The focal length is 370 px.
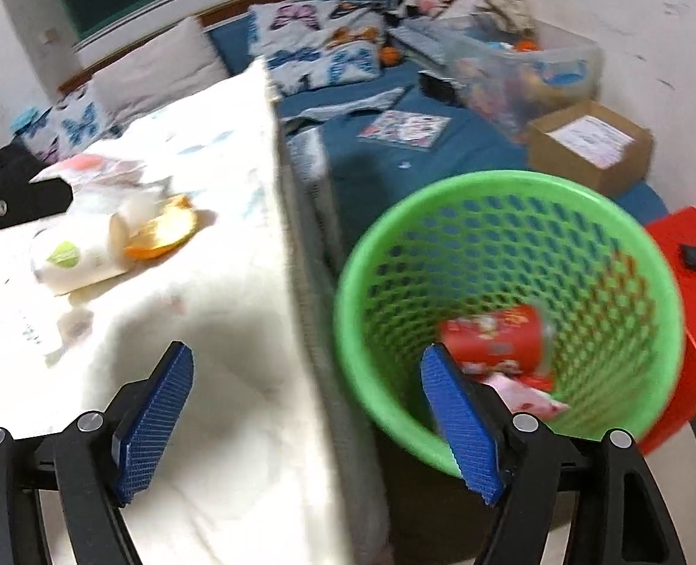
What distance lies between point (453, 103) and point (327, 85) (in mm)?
562

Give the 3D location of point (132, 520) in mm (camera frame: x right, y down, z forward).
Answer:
(-111, 136, 144)

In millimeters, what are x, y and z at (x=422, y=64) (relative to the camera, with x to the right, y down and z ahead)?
(319, -858, 1260)

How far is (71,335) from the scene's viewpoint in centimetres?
24.4

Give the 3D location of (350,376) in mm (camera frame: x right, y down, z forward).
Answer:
(2, 59, 225)

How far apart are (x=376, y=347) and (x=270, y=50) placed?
1.454 meters

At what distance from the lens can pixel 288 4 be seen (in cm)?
120.6

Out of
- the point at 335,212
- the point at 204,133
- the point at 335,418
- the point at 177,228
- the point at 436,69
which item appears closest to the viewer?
the point at 335,418

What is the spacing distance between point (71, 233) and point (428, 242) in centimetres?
32.0

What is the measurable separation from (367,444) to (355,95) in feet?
3.899

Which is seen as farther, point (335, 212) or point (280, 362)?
point (335, 212)

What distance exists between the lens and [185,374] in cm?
10.5

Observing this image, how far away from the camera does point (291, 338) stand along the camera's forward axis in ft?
0.683

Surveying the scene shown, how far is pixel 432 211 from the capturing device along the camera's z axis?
0.323 m

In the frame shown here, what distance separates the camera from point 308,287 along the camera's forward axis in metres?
0.249

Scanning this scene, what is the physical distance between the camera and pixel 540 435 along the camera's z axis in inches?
2.87

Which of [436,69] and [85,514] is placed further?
[436,69]

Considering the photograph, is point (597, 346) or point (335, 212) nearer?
point (597, 346)

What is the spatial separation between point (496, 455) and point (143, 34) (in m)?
2.571

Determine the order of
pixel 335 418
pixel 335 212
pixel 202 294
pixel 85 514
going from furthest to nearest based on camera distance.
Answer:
1. pixel 335 212
2. pixel 202 294
3. pixel 335 418
4. pixel 85 514

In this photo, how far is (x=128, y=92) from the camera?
125.7cm

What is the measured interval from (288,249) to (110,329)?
0.155 meters

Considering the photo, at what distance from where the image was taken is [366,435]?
0.236m
